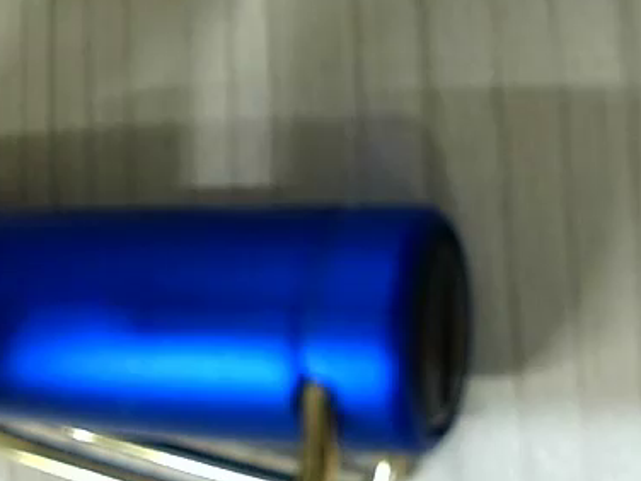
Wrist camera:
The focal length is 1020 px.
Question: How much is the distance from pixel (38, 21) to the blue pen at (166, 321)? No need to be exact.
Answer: about 28 mm

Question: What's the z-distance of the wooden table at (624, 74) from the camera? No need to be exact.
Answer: about 51 mm

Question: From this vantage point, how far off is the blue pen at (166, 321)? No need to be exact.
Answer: about 50 mm

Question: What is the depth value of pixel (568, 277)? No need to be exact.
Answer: about 51 mm

